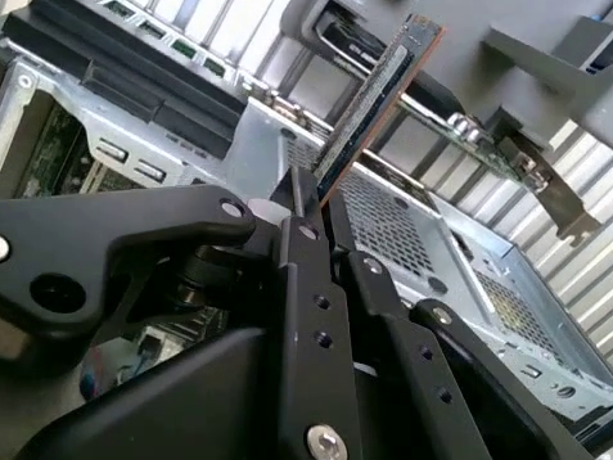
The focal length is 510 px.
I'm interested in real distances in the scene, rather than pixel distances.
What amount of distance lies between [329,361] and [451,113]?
0.737 ft

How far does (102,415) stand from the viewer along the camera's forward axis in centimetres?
6.0

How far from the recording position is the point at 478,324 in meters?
0.235

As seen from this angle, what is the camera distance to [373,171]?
0.325 metres

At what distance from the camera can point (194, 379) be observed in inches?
2.82

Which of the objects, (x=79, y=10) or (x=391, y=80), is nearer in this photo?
(x=391, y=80)

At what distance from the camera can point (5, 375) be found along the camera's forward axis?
0.212 ft

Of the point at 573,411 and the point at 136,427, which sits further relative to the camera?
the point at 573,411

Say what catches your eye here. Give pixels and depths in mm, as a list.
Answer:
- metal bracket [566, 206]: 274 mm
- ram [372, 112]: 139 mm

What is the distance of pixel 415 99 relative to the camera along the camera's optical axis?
26.8 centimetres

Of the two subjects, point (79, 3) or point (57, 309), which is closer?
point (57, 309)

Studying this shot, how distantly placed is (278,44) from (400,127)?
0.103m

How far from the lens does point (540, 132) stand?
0.362 metres

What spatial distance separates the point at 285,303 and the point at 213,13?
272 mm

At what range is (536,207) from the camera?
40.0 centimetres

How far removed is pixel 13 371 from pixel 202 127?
144mm

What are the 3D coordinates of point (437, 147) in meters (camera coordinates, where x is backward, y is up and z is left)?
(-0.369, 0.060, -0.094)

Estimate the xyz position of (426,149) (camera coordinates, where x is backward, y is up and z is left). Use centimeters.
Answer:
(-36.9, 5.8, -8.6)
